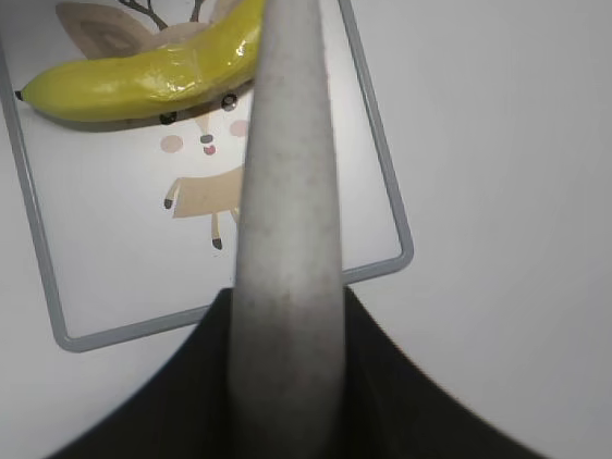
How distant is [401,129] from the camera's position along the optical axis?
1.112ft

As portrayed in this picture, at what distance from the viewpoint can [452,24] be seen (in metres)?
0.342

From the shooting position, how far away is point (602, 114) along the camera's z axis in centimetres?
34.7

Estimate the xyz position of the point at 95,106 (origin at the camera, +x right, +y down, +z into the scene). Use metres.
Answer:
(-0.118, -0.070, 0.298)

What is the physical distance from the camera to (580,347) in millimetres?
344

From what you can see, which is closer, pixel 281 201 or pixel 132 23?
pixel 281 201

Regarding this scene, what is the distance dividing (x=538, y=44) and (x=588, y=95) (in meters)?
0.046

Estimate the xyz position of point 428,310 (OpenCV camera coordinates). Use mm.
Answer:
(77, 51, 338)

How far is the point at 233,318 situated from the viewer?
0.090 metres

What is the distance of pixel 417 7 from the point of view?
0.341m

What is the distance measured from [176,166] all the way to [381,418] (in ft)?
0.909

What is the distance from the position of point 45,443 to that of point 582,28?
421mm

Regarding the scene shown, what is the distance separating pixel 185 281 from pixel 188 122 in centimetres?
9.8

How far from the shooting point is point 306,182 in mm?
91

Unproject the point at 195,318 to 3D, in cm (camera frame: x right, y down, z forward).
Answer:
(-6.7, 5.4, 32.5)

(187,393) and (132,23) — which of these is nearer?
(187,393)

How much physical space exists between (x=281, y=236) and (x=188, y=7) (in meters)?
0.288

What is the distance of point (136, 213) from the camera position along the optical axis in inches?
12.74

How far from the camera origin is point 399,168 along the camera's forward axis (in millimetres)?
338

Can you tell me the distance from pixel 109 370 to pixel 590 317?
0.985ft

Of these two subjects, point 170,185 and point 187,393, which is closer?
point 187,393
